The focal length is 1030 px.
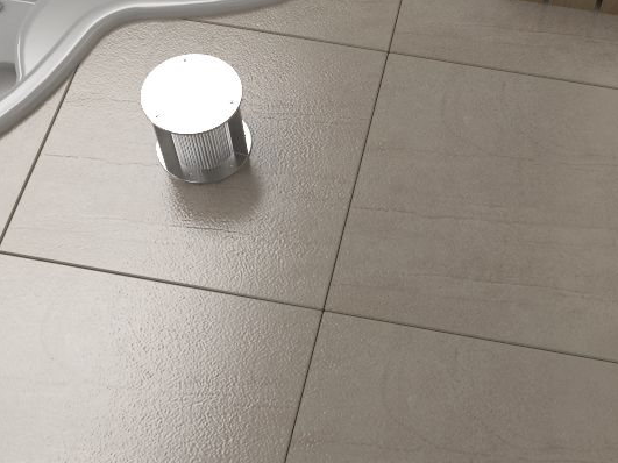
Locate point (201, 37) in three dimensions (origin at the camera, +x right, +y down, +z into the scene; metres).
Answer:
(-0.18, -0.33, 1.79)

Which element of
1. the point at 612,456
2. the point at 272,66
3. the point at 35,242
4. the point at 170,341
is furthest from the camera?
the point at 272,66

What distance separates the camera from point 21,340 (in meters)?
1.51

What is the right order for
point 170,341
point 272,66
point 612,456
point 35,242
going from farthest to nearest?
1. point 272,66
2. point 35,242
3. point 170,341
4. point 612,456

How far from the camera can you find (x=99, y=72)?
176 centimetres

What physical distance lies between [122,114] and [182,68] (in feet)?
0.58

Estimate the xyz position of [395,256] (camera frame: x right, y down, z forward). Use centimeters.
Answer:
(13, 4, 155)

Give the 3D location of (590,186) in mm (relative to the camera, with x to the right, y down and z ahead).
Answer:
(443, -71, 1595)

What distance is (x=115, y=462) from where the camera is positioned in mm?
1410

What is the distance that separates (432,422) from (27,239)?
2.20 ft

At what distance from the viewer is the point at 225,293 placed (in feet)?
5.04

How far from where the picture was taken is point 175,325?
1.51 m

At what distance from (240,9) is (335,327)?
630 mm

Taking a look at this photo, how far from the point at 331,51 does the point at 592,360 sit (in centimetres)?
69

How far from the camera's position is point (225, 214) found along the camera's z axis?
1.60m

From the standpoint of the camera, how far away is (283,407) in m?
1.43

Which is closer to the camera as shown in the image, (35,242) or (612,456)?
(612,456)

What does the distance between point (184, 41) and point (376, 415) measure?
0.75 meters

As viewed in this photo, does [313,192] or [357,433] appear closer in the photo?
[357,433]

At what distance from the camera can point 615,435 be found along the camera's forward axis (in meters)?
1.38

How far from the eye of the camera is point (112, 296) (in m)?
1.54

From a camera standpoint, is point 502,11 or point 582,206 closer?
point 582,206

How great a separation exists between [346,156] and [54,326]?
0.51 meters
